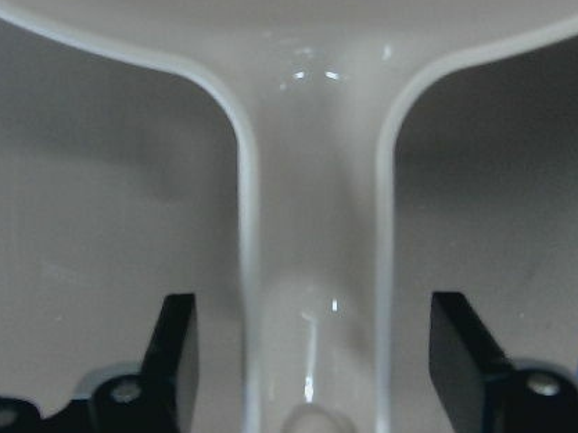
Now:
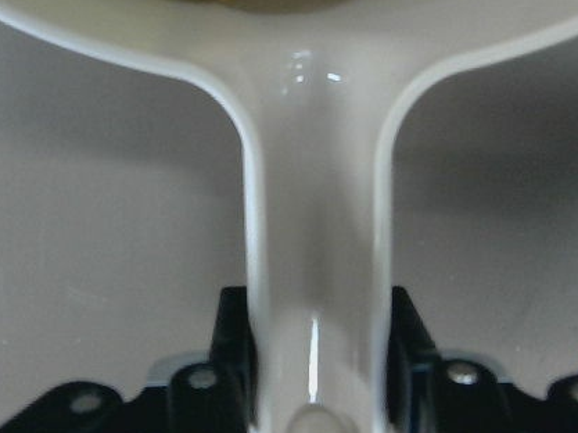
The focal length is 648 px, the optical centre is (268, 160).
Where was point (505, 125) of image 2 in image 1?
[511, 79]
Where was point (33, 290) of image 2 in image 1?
[7, 267]
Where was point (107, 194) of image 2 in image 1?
[80, 164]
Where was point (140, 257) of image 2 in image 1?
[119, 230]
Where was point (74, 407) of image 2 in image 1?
on the gripper
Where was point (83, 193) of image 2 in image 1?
[54, 163]
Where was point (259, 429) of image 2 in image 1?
[247, 424]
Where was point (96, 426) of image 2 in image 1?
on the gripper
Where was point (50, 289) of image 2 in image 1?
[25, 265]
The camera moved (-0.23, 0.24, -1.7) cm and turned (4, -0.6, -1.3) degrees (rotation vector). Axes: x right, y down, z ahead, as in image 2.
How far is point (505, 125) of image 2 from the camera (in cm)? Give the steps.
Same point in image 1: (511, 79)
Lens distortion: small
Corrected for the turn = (511, 79) rotated by (-4, 0.6, 1.3) degrees = (519, 130)
Parallax in x = 519 - 505 = 14 px
Pixels from centre = 519 - 268 = 251 px
Depth = (focal length * move right - pixels from centre * move ahead) / parallax = (648 * (-0.23) - 251 * (-1.7)) / 14 = (-149.04 - (-426.7)) / 14 = 277.66 / 14 = 19.8 cm
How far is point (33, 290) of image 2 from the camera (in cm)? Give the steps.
Same point in image 1: (7, 267)
Lens distortion: small
Corrected for the turn = (7, 267) rotated by (-4, 0.6, 1.3) degrees = (8, 308)
Parallax in x = 8 - 33 = -25 px
Pixels from centre = 8 - 268 = -260 px
Depth = (focal length * move right - pixels from centre * move ahead) / parallax = (648 * (-0.23) - (-260) * (-1.7)) / (-25) = (-149.04 - 442) / (-25) = -591.04 / (-25) = 23.6 cm
